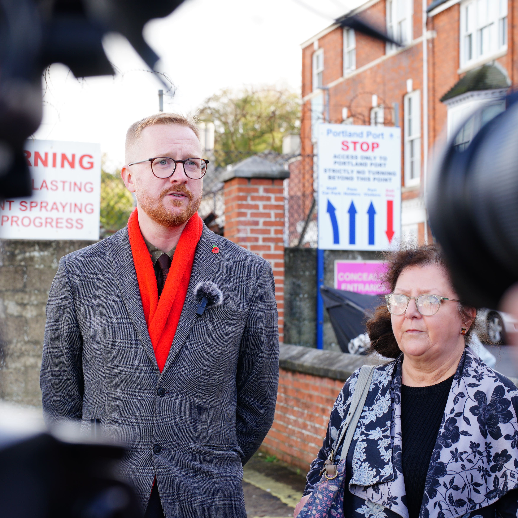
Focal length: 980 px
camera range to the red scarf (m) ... 1.9
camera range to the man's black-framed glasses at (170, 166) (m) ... 1.9
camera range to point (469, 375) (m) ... 1.8
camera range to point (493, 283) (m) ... 1.0
